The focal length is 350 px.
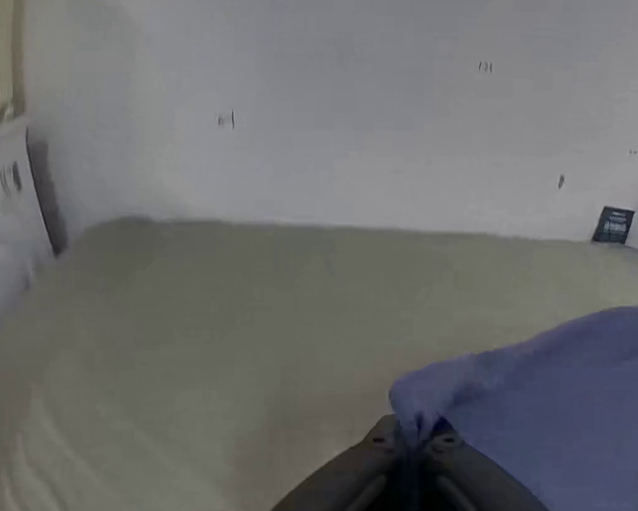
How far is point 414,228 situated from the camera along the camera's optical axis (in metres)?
0.979

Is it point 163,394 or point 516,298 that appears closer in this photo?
point 163,394

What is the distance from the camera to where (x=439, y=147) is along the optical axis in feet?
2.843

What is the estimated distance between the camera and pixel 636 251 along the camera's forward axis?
883mm

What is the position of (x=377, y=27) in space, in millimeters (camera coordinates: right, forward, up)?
(107, 724, 542)

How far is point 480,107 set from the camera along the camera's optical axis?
0.802 meters

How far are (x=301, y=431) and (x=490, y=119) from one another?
2.804 ft

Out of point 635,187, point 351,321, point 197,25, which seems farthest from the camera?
point 635,187

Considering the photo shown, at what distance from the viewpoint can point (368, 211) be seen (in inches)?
38.11

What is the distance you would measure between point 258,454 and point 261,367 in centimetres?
14.9

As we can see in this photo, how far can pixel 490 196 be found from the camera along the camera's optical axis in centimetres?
92.6

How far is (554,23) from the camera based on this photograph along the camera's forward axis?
65.5 cm

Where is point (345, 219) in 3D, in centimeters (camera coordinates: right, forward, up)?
(7.2, 98.1, 10.0)

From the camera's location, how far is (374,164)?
0.900 m

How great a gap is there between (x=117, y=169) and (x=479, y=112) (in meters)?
1.012

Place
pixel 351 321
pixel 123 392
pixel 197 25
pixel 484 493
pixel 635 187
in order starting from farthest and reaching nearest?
pixel 635 187 > pixel 197 25 > pixel 351 321 > pixel 123 392 > pixel 484 493

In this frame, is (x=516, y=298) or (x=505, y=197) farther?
(x=505, y=197)

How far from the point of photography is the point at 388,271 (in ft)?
2.533

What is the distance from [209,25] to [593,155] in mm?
1151

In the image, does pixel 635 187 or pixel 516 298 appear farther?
pixel 635 187

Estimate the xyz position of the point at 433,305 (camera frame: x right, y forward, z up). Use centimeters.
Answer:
(22.4, 66.2, -9.9)

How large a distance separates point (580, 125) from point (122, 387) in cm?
125.4

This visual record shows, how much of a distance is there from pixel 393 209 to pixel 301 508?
0.938 m
